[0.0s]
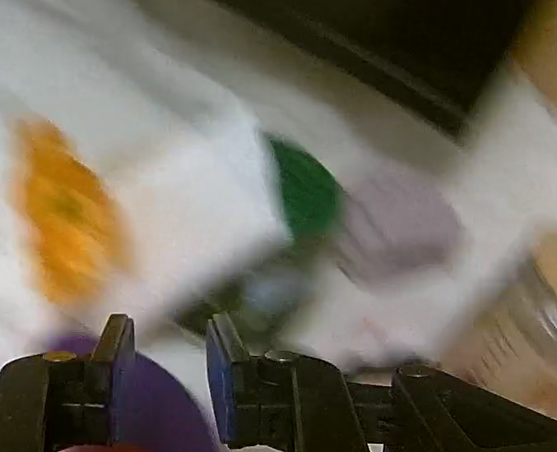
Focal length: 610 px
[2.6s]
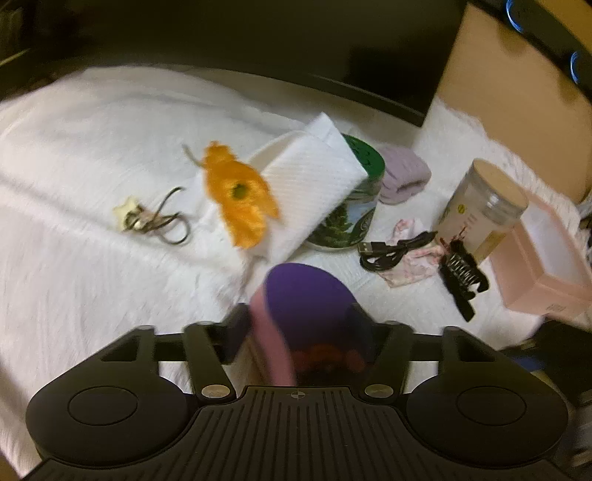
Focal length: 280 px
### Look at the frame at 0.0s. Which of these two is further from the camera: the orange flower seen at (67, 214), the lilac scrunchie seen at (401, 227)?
The lilac scrunchie.

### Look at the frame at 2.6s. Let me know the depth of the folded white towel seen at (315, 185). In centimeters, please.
17.2cm.

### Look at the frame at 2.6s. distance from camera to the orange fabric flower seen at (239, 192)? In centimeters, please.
15.5cm.

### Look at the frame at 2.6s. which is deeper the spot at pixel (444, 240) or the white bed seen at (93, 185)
The spot at pixel (444, 240).

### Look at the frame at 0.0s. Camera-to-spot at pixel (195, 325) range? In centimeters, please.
26.4cm.

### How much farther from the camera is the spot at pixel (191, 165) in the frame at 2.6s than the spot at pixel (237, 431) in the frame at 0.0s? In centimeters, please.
11.8cm.

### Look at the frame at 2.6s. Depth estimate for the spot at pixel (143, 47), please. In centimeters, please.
26.6cm.

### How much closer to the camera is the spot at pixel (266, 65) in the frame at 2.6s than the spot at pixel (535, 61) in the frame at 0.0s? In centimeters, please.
18.4cm.

